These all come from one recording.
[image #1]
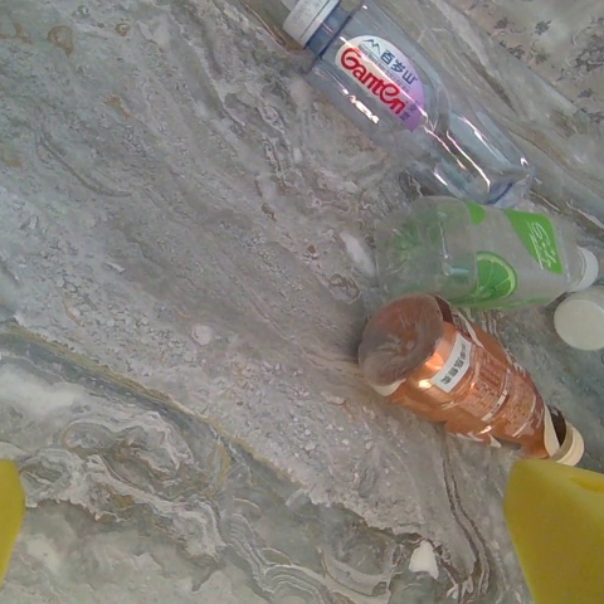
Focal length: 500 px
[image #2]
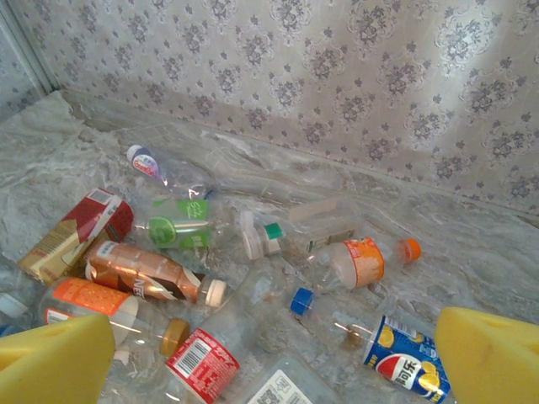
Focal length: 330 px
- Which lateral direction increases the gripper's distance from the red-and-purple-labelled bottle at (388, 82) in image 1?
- left
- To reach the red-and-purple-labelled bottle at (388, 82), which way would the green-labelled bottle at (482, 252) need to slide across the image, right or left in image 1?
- left
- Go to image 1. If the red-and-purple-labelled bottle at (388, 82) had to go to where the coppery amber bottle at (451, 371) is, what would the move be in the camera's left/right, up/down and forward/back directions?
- right by 1.6 cm, then down by 15.7 cm, then back by 4.9 cm
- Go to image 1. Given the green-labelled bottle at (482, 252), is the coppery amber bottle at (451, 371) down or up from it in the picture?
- down
